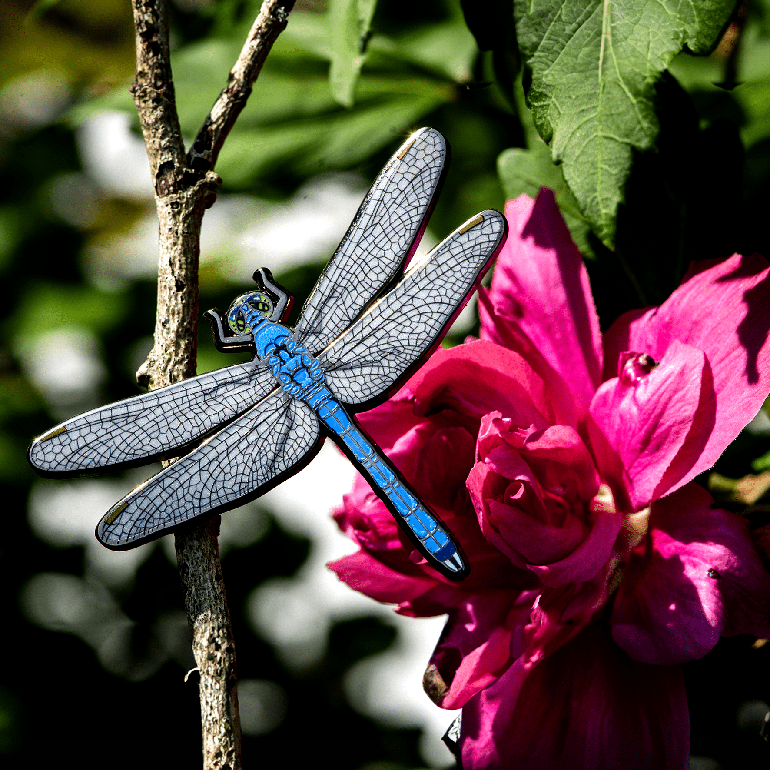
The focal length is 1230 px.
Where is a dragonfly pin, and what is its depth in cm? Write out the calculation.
Position in the image: (297, 375)
Endpoints: (97, 536), (497, 213)
Span in pixels = √((497 - 97)² + (536 - 213)²) = 514 px
True span ≈ 6.6 cm
Depth = focal length · true span / span in pixels = 1230 · 6.6 / 514 = 15.8 cm
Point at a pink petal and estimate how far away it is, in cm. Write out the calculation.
Position in the image: (550, 293)
Endpoints: (517, 199), (587, 406)
Span in pixels = √((587 - 517)² + (406 - 199)²) = 219 px
True span ≈ 3.0 cm
Depth = focal length · true span / span in pixels = 1230 · 3.0 / 219 = 16.8 cm
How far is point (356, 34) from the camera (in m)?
0.168
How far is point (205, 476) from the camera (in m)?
0.152
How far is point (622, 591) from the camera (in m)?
0.155
